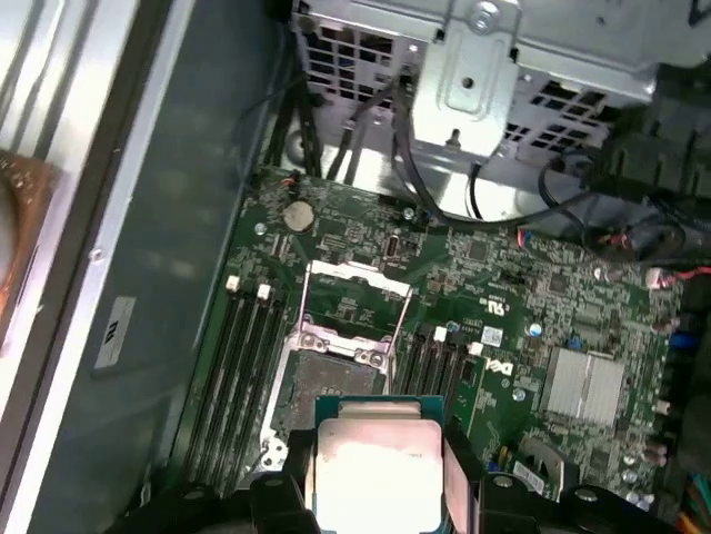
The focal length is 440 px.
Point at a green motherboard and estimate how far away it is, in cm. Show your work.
Pixel: (537, 339)
Edge pixels: (208, 319), (650, 433)
Size in the image = √((650 - 208)² + (433 - 319)²) = 456 px
Real size ≈ 30.1 cm
Distance from the camera = focal length · real size / size in the image = 440 · 30.1 / 456 = 29.0 cm
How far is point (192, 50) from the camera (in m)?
0.170
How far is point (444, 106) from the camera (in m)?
0.222
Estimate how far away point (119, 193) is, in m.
0.149
